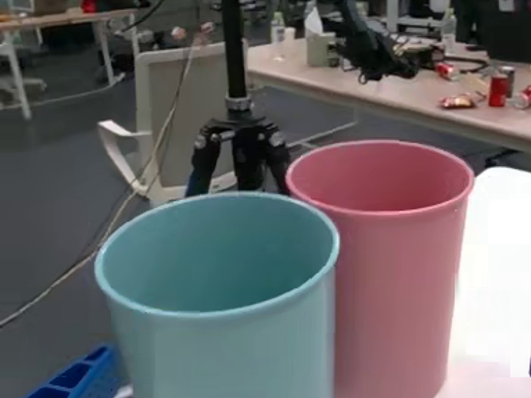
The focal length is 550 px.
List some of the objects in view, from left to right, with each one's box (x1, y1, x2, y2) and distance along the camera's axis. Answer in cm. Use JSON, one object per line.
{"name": "white chair", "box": [98, 43, 236, 205], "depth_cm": 190.1}
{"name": "plastic bottle", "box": [270, 11, 286, 44], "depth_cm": 252.2}
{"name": "white shelf", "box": [398, 15, 441, 28], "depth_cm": 745.5}
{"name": "red soda can", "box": [435, 62, 455, 79], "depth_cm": 210.7}
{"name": "red soda can", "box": [488, 73, 509, 107], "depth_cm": 170.1}

